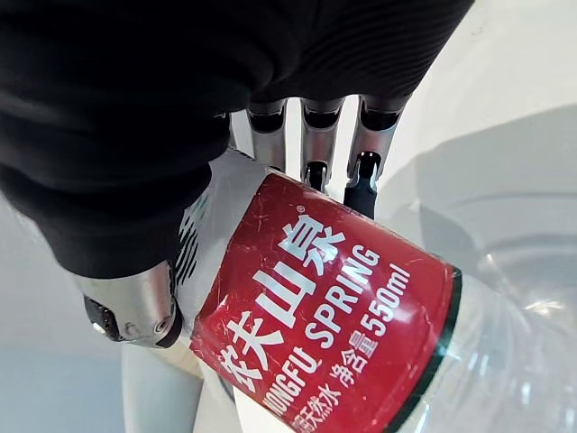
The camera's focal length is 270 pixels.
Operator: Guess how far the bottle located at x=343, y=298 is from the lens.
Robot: 0.075 m
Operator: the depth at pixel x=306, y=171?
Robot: 0.149 m
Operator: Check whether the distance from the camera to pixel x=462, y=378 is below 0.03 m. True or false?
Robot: False
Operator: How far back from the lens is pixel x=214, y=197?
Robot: 0.088 m
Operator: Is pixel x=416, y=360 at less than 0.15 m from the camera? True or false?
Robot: True
